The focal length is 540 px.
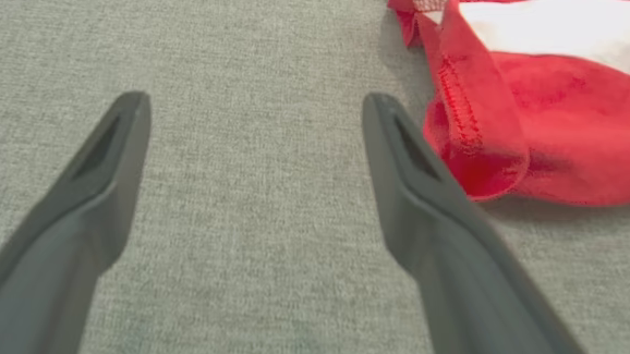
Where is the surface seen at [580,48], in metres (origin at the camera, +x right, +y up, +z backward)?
(0.093, 0.046, -0.195)

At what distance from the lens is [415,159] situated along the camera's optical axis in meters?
0.09

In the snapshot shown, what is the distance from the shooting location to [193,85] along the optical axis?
205 mm

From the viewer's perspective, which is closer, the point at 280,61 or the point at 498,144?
the point at 498,144

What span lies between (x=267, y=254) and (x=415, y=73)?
0.11 metres

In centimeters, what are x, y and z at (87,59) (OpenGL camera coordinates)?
(-9.3, 4.7, -20.4)

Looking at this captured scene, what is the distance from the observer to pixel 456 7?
0.612 ft

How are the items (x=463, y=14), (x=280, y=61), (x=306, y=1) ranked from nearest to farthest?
(x=463, y=14) → (x=280, y=61) → (x=306, y=1)

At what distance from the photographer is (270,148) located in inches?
7.61

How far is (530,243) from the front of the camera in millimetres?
189

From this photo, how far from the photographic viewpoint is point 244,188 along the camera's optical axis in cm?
18.2

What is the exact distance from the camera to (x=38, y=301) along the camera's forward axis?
6.4 cm

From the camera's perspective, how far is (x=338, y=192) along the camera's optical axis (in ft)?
0.62

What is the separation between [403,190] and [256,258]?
0.09 metres

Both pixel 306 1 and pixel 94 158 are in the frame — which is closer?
pixel 94 158

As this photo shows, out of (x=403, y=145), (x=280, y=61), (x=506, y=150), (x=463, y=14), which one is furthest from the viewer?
(x=280, y=61)

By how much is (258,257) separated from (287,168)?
0.04m

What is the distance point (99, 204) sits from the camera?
0.07 meters

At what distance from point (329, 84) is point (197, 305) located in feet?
0.34

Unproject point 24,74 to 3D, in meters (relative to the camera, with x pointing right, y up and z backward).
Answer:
(-0.115, 0.039, -0.194)

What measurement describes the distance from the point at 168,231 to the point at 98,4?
0.406ft

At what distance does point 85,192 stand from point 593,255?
0.557 ft
